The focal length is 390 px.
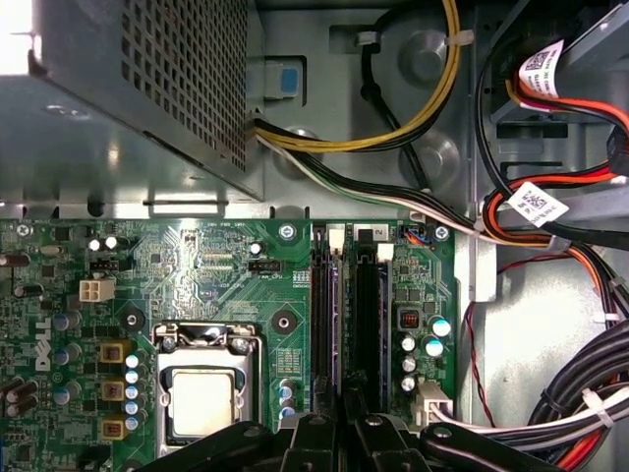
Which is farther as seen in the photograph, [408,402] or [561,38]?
[408,402]

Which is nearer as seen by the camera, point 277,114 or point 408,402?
point 408,402

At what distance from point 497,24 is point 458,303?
136 mm

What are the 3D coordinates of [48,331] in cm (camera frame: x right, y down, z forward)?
(-13.2, 4.5, 19.2)

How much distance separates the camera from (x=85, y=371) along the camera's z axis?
0.625ft

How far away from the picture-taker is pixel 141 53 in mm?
72

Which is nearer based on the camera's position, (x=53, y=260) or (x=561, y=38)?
(x=561, y=38)

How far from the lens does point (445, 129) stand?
19.1 centimetres

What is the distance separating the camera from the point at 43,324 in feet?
0.632

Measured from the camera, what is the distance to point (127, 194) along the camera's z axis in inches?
6.42

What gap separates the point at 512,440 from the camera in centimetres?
13.4

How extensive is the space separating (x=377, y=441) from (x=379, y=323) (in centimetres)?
8.4

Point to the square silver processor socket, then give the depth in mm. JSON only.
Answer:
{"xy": [202, 403], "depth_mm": 182}

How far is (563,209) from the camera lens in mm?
105

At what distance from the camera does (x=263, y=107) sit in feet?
0.646

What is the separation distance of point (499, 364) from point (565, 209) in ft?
0.380

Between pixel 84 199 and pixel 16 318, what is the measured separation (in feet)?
0.240

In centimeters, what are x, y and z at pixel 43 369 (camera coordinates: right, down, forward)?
(-13.4, 6.4, 19.2)

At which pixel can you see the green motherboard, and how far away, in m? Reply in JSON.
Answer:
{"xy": [197, 265], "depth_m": 0.189}
